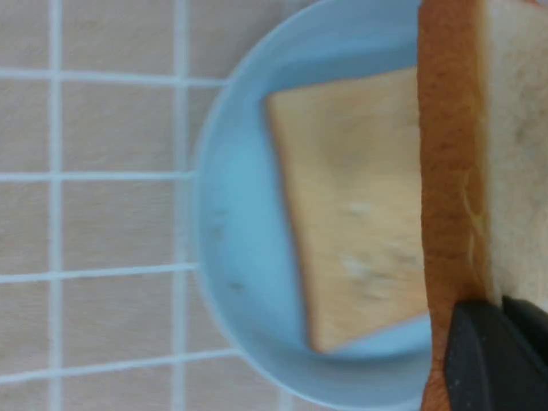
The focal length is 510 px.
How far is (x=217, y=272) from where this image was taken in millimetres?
232

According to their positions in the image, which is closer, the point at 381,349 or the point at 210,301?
the point at 210,301

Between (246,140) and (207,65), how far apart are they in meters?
0.037

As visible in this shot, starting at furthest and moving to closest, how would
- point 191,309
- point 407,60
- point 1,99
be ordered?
point 407,60, point 191,309, point 1,99

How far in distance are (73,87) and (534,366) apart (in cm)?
19.9

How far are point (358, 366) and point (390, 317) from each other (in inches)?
1.12

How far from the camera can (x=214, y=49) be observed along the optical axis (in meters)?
0.234

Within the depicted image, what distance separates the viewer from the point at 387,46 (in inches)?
9.93

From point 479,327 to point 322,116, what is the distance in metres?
0.154

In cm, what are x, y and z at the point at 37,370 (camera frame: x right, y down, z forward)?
(-9.6, 6.8, 21.5)

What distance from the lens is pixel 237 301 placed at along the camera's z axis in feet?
0.769

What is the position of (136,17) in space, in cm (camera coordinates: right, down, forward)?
(-5.9, -8.1, 22.5)

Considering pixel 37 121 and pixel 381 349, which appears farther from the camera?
pixel 381 349

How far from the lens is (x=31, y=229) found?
214 mm

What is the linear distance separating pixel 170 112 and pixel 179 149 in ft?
0.055

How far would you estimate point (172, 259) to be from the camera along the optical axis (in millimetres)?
230

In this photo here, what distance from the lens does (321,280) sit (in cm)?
23.9

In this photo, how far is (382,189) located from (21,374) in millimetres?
174

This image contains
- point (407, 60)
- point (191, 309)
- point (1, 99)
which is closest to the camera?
point (1, 99)

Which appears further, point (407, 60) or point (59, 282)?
point (407, 60)

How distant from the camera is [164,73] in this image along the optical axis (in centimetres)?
22.9

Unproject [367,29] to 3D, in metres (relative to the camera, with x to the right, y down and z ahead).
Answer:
(0.044, -0.084, 0.245)

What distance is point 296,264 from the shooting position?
245 mm
